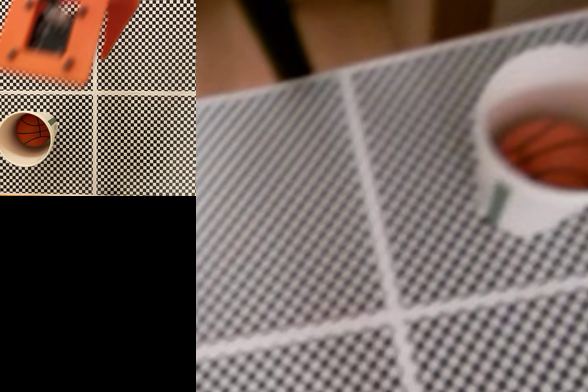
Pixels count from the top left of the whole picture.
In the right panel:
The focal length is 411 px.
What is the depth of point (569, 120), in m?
0.270
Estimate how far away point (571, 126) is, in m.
0.267
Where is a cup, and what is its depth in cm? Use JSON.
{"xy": [536, 204], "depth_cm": 23.7}
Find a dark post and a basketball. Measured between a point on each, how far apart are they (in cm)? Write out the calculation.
Dark post: pixel (263, 8), depth ~ 29.1 cm
Basketball: pixel (554, 152), depth ~ 26.3 cm
Offset across the image ~ 21.9 cm
Depth offset = 29.1 - 26.3 = 2.8 cm
Distance = sqrt(offset across the image**2 + depth offset**2) = sqrt(21.9**2 + 2.8**2) = 22.1 cm
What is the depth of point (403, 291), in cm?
29.3
